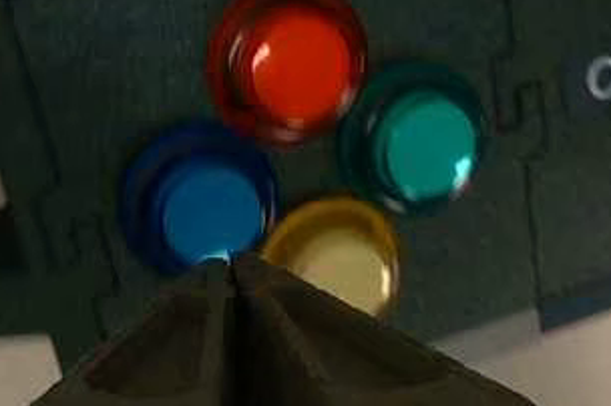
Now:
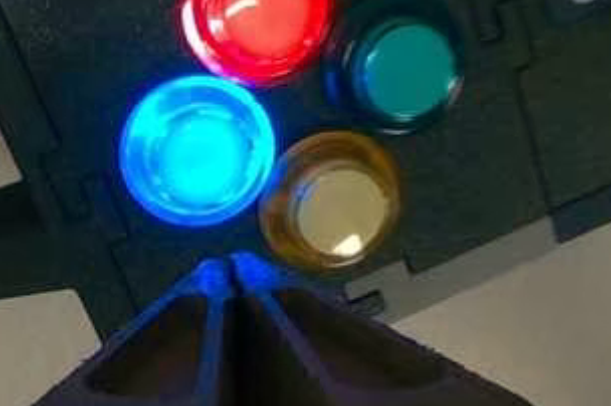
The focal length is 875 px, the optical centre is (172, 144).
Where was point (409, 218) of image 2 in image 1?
[403, 296]
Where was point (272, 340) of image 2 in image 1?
on the gripper
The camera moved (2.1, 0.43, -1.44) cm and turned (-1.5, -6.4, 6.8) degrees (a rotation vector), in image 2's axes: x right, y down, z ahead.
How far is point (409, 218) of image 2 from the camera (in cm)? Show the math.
Same point in image 1: (403, 296)
Lens distortion: small
Corrected for the turn = (403, 296) rotated by (1.5, 6.4, -6.8) degrees = (526, 243)
Disparity in x = 526 - 409 = 117 px
Pixels from centre = 526 - 172 = 354 px
Depth = (focal length * move right - pixels from centre * move ahead) / disparity = (875 * 2.1 - 354 * (-1.44)) / 117 = (1837.5 - (-509.76)) / 117 = 2347.26 / 117 = 20.1 cm
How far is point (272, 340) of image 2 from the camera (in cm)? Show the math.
Same point in image 1: it moves with the camera, so can't triangulate
Estimated depth: about 10.5 cm
